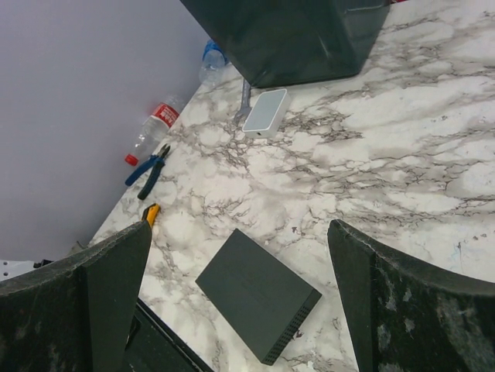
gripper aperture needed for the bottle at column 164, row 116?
About 63 mm.
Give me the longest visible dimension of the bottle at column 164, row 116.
About 225 mm.
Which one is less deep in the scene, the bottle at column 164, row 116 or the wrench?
The wrench.
